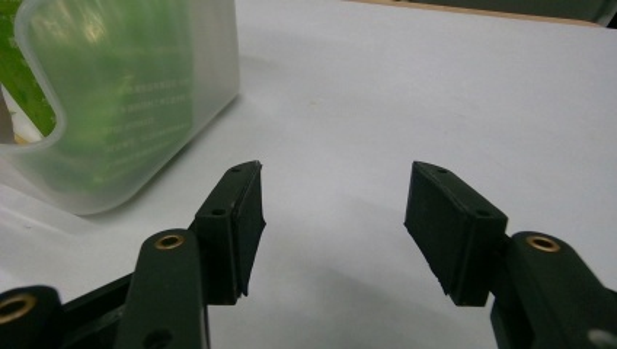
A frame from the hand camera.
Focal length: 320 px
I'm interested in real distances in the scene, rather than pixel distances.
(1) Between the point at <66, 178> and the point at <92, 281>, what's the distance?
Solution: Approx. 4.2 cm.
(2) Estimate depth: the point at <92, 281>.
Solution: Approx. 12.5 cm.
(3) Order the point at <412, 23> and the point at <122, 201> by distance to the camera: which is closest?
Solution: The point at <122, 201>.
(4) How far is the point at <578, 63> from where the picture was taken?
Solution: Approx. 24.5 cm.
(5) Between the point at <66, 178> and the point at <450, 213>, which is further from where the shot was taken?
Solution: The point at <66, 178>.
